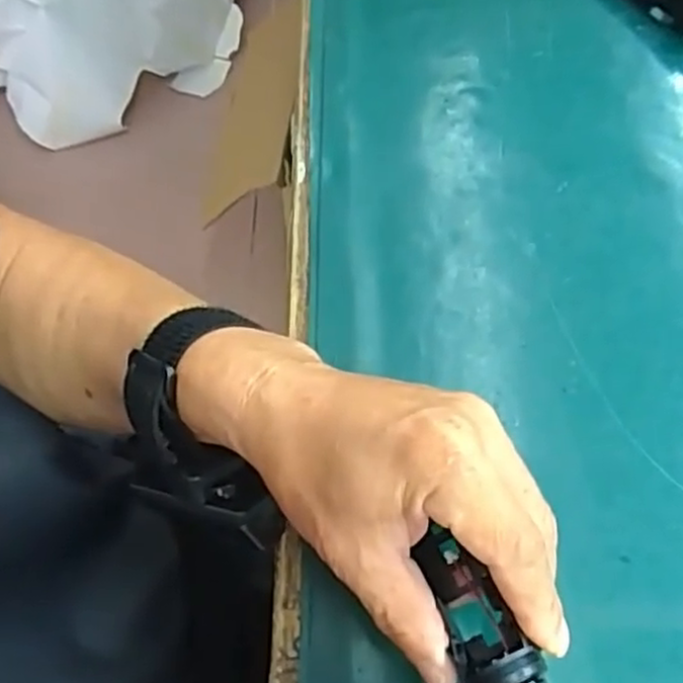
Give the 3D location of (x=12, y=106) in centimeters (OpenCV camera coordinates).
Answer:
(-62.5, -44.6, 151.8)

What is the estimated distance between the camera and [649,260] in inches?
14.81

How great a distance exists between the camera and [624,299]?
0.370 meters

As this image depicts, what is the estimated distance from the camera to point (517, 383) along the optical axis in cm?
35.7

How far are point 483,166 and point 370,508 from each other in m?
0.242

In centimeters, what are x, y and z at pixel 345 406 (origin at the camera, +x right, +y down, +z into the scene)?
(0.2, 2.4, 26.2)

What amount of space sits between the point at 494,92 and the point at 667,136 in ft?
0.342

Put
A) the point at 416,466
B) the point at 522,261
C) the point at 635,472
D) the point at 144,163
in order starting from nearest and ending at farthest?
the point at 416,466 < the point at 635,472 < the point at 522,261 < the point at 144,163

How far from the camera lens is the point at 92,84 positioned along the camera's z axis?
146.1 centimetres

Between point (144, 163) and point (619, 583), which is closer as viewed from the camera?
point (619, 583)

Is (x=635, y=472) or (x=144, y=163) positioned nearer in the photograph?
(x=635, y=472)

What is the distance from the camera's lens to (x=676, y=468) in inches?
12.94

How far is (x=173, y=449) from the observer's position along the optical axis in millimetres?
312

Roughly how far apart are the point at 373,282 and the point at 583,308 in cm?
11.2

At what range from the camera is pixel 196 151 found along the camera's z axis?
1572 mm

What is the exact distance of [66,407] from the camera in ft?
1.141

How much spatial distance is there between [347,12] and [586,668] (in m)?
0.410

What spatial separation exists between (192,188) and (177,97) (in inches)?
6.98

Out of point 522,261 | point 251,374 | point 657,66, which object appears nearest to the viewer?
point 251,374

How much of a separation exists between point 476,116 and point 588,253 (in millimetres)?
112

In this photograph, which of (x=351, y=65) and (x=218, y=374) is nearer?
(x=218, y=374)

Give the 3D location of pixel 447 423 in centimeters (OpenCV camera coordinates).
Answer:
(3.6, 2.8, 24.1)

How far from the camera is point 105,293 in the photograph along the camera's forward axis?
33.3 centimetres
